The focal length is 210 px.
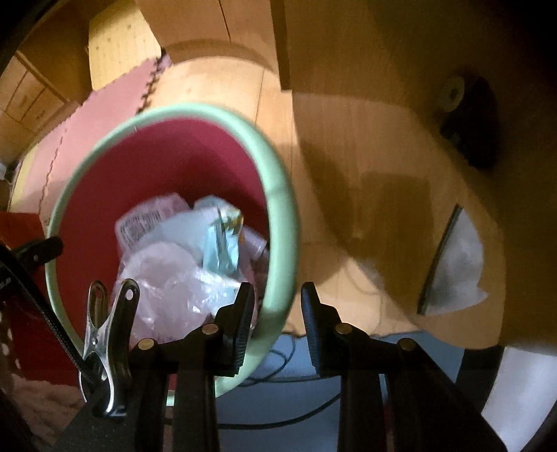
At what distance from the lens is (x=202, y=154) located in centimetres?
18.8

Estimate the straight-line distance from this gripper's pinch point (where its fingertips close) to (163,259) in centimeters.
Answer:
13.6

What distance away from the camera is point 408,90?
22.0 cm

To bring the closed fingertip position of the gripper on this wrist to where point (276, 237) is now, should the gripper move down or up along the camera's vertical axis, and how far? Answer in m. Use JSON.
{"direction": "up", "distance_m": 0.035}

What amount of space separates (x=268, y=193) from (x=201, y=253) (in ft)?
0.39

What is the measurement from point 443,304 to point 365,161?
211 mm

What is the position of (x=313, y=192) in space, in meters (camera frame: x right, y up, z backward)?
(0.058, 0.073, -0.372)

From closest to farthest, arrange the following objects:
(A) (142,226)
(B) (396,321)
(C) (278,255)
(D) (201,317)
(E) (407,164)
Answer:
(C) (278,255)
(D) (201,317)
(A) (142,226)
(E) (407,164)
(B) (396,321)

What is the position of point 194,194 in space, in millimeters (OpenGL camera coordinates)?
(-108, 50, -250)

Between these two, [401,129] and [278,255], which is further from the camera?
[401,129]

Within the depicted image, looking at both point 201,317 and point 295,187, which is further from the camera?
point 295,187

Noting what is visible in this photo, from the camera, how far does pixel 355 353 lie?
64mm

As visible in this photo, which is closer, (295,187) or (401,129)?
(401,129)

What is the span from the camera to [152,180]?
21.3 cm

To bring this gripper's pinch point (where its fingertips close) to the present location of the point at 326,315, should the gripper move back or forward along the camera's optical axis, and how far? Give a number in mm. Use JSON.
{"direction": "back", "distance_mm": 42}

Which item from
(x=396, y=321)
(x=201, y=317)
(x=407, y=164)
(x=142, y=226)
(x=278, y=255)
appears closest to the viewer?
(x=278, y=255)

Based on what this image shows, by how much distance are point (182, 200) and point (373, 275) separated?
0.25 meters

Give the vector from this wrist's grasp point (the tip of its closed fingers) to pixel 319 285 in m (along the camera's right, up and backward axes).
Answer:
(0.063, -0.050, -0.215)

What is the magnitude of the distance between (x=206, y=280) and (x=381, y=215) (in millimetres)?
211

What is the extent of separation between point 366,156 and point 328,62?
141mm

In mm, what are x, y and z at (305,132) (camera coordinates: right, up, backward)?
(34, 139, -270)

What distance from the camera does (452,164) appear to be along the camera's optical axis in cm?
24.1

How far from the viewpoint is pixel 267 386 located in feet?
1.04

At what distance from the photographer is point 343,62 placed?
0.20 metres

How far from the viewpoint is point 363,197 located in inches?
9.80

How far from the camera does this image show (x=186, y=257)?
19.4 centimetres

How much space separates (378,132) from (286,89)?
156 millimetres
